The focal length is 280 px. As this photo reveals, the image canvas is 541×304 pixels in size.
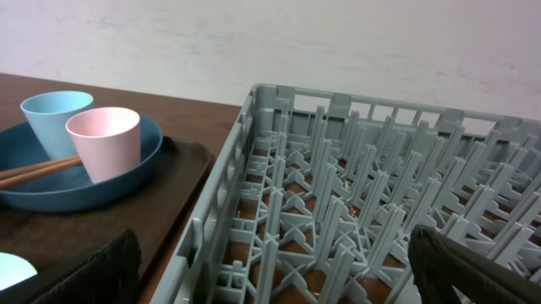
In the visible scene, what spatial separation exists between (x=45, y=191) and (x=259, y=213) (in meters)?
0.260

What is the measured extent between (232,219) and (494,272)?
0.864ft

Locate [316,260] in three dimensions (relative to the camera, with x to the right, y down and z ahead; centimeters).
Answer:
(4.8, 10.8, 26.9)

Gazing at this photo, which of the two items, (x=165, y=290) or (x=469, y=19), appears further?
(x=469, y=19)

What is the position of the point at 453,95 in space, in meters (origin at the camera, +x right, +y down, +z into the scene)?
(0.373, -0.111, 0.547)

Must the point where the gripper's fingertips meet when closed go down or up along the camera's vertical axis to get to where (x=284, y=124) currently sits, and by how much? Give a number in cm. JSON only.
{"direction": "up", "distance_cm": 7.5}

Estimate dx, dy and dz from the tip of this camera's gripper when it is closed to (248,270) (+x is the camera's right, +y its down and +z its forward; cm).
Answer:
(-1.8, 7.6, 15.7)

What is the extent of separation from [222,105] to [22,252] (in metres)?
0.425

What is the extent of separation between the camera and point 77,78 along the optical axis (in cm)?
62.7

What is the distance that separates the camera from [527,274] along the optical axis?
0.284 m

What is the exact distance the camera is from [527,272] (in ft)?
0.938

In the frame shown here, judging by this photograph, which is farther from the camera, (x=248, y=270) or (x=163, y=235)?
(x=163, y=235)

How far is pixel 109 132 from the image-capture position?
1.119 ft

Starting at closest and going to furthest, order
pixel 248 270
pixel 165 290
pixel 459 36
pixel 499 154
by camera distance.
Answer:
1. pixel 165 290
2. pixel 248 270
3. pixel 499 154
4. pixel 459 36

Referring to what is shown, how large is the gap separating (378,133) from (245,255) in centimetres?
27.9

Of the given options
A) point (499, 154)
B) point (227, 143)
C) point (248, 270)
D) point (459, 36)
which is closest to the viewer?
point (248, 270)

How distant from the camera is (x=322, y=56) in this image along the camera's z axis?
21.25 inches

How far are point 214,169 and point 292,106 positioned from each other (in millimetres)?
240

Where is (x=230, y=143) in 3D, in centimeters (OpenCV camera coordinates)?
(-3.8, -0.7, 28.0)

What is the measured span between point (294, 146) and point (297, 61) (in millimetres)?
200

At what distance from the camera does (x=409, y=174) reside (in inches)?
12.99

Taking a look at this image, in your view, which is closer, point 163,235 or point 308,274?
point 308,274

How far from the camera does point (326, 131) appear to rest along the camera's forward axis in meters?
0.466

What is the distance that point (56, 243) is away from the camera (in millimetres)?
272

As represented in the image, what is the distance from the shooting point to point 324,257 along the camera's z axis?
266mm

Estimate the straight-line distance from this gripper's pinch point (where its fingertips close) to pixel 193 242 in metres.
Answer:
0.111

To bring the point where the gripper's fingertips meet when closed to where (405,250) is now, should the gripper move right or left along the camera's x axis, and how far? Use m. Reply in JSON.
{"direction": "right", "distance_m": 0.045}
